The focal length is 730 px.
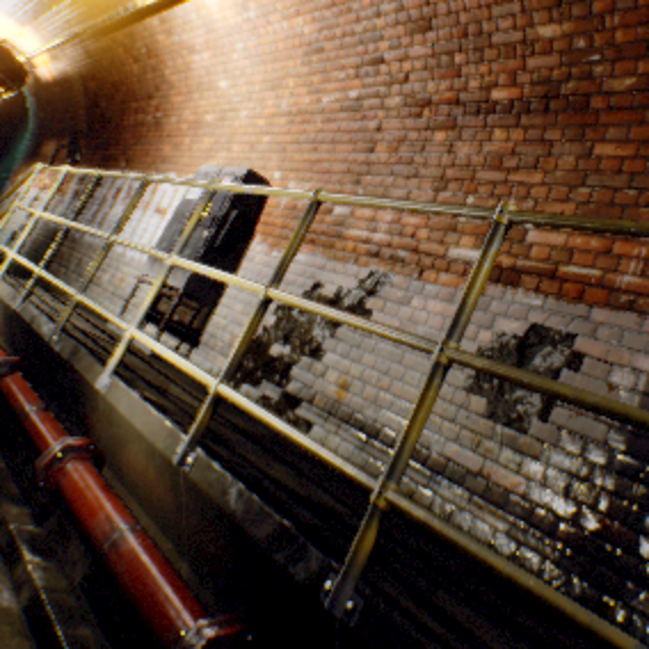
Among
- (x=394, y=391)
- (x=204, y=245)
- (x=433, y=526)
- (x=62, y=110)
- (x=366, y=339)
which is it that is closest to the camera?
(x=433, y=526)

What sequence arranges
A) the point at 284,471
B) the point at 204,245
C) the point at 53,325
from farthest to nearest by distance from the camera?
the point at 204,245, the point at 53,325, the point at 284,471

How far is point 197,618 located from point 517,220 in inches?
73.0

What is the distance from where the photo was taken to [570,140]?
4.08 m

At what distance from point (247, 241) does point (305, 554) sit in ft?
15.8

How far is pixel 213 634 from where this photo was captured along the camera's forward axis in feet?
8.98

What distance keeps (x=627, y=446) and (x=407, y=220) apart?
242 cm

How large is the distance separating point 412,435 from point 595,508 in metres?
1.44

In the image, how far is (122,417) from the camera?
412 cm

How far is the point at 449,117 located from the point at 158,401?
2.68m

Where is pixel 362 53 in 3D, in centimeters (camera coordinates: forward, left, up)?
(588, -32, 229)

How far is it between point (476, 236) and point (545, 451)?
1.49 metres

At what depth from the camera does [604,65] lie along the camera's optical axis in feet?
12.6

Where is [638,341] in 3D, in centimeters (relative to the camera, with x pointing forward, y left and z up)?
(341, -151, -8)

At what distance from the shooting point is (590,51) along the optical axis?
154 inches

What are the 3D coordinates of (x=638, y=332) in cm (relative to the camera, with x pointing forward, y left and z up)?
(342, -152, -3)

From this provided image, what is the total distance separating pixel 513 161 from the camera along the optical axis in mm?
4451

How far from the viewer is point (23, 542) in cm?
419

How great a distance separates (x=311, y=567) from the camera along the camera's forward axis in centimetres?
251

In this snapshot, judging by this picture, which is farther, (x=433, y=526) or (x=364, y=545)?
(x=364, y=545)

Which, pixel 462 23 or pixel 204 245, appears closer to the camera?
pixel 462 23

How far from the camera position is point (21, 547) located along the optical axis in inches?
163
